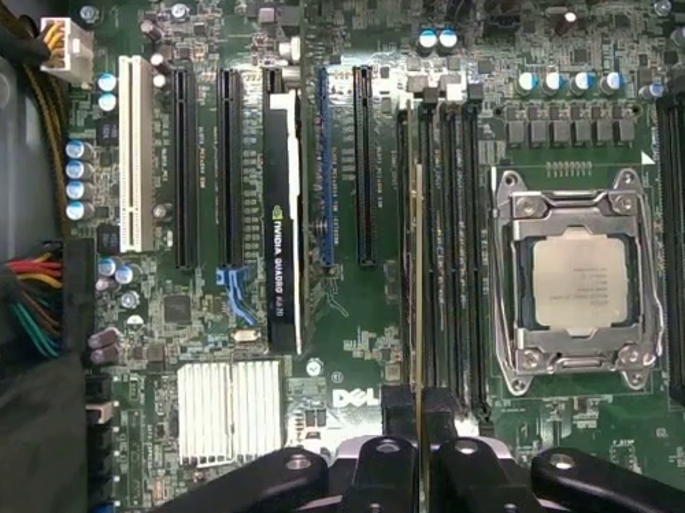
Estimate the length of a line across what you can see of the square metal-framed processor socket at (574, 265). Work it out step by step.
Actual size: about 8.3 cm
Edge pixels: (571, 190), (580, 372)
Size in the image = sqrt((580 - 571)^2 + (372 - 190)^2) = 182 px
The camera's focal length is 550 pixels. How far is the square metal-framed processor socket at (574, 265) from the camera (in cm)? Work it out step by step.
Distance = focal length * actual size / size in the image = 550 * 8.3 / 182 = 25.1 cm
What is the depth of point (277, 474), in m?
0.101
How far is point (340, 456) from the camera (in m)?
0.116
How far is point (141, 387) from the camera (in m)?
0.243
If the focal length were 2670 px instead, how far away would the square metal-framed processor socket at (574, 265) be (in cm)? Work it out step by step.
Distance = focal length * actual size / size in the image = 2670 * 8.3 / 182 = 121.8 cm
